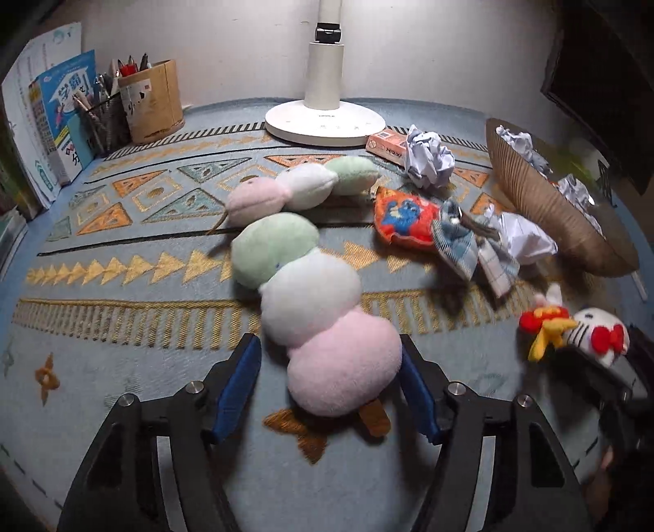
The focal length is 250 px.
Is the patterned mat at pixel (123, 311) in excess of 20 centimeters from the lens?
No.
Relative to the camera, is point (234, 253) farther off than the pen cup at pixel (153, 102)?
No.
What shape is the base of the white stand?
Round and flat, like a disc.
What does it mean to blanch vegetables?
Boil briefly, then chill in ice water.
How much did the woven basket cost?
I can't tell the basket's price from the photo.
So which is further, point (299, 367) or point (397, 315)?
Point (397, 315).
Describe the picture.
A robot gripper's black and blue fingers reach over a patterned cloth holding pastel plush toys, with a white stand, pen holders, books and a basket of crumpled paper around them.
